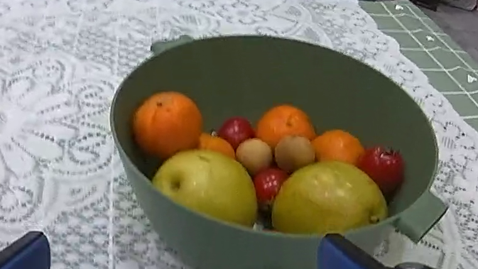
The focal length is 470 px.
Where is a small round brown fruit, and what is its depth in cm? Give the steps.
Pixel: (294, 153)
Edge pixels: (275, 161), (310, 144)
Size in pixels = √((310 − 275)² + (161 − 144)²) = 39 px
Physical size ≈ 2.6 cm
Distance from the camera = focal length × physical size / size in pixels = 470 × 2.6 / 39 = 31.3 cm
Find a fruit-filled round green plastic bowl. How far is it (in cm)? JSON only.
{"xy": [232, 76], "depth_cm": 35.7}
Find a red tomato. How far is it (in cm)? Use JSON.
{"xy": [382, 164], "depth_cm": 27.8}
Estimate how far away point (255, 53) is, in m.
0.354
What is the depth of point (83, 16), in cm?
56.9
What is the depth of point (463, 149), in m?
0.380
